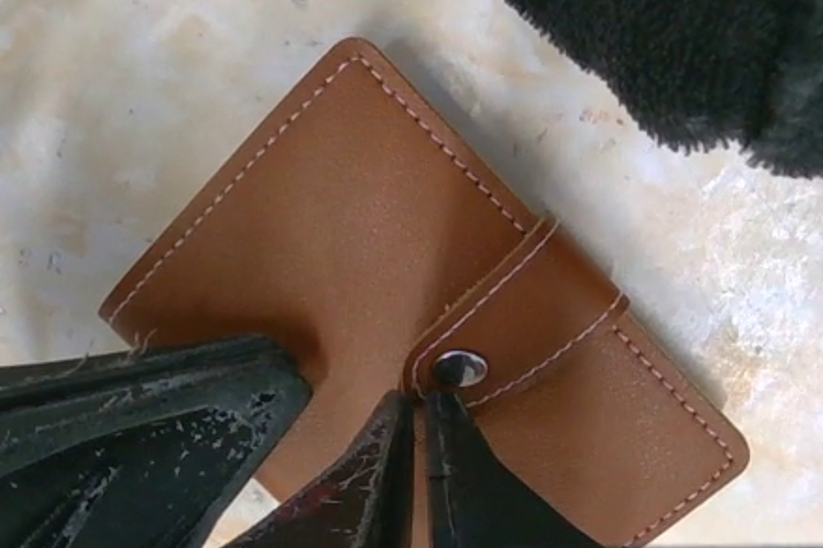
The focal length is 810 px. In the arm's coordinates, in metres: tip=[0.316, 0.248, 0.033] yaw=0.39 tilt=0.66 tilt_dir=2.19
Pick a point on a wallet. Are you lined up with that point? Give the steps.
Wallet: pixel (359, 246)
Going straight down, the gripper lands at: (439, 376)
Gap right in the picture ≈ -0.012 m
Gap up in the picture ≈ 0.029 m
Picture right, in the arm's axes = (cos(yaw), sin(yaw)) = (cos(0.39), sin(0.39)) = (0.925, 0.380)
Picture up, in the arm's axes = (-sin(yaw), cos(yaw)) = (-0.380, 0.925)
Move = gap right × picture right + gap up × picture up = -0.012 × (0.925, 0.380) + 0.029 × (-0.380, 0.925) = (-0.022, 0.022) m
Goal = tip + move = (0.316, 0.248) + (-0.022, 0.022) = (0.294, 0.270) m
Length of the move = √((-0.022)² + 0.022²) = 0.031 m
Lined up (within 0.02 m)? 0.031 ≥ 0.02, so no
